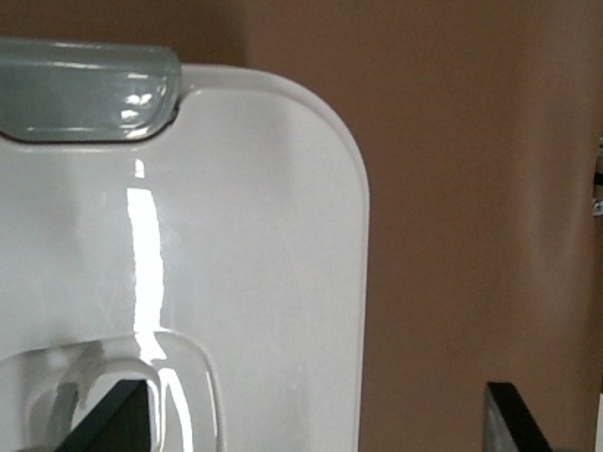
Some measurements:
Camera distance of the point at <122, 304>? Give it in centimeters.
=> It's about 23 cm away.
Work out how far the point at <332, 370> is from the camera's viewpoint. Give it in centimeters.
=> It's about 27 cm away.
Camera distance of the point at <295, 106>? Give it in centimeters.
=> Roughly 23 cm from the viewpoint.
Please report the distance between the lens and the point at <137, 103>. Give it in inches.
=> I'd say 8 in.
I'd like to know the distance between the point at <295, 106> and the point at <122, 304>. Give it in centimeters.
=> approx 10 cm
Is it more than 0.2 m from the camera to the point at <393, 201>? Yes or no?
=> Yes
